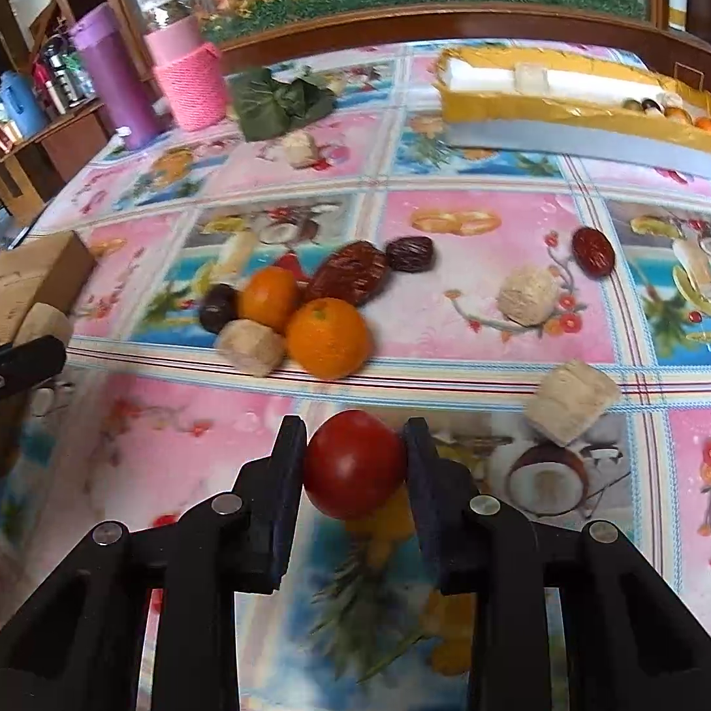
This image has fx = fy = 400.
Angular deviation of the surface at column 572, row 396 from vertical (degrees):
71
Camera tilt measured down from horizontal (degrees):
55
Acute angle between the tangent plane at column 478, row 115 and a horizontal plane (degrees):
84
